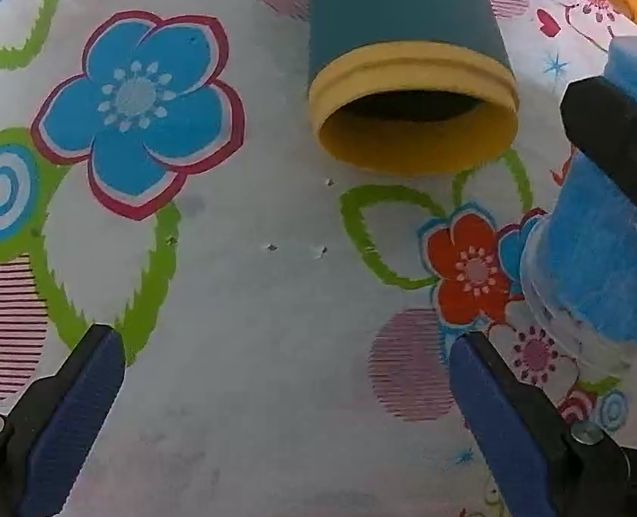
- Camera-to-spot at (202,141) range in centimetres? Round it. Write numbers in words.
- Sixteen centimetres
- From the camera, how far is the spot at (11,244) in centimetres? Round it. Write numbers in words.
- Fifteen centimetres
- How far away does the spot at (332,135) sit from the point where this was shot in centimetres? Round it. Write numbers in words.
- Fifteen centimetres
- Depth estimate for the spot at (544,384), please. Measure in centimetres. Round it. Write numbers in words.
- Fifteen centimetres
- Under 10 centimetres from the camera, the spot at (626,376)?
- No
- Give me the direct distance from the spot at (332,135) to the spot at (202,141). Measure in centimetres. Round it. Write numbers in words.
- Five centimetres
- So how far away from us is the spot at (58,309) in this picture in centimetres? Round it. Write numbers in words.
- Fourteen centimetres
